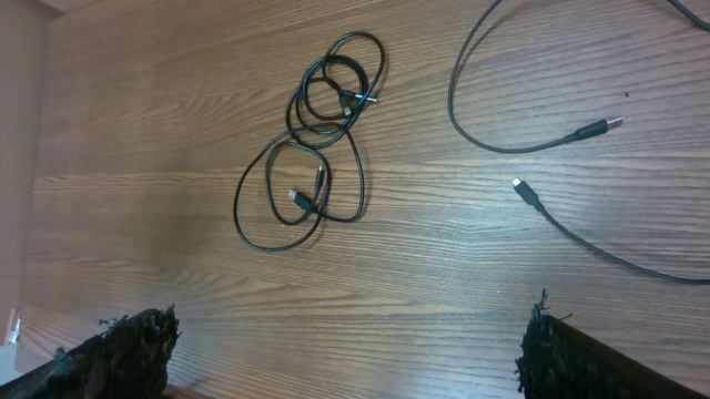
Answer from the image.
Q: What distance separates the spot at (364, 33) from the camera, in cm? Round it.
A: 47
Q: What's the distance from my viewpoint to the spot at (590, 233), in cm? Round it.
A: 35
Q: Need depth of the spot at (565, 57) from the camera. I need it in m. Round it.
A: 0.37
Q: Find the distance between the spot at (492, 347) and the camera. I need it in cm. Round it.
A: 38
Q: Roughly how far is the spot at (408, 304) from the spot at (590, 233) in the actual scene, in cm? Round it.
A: 20
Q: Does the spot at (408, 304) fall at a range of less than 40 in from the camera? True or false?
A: true
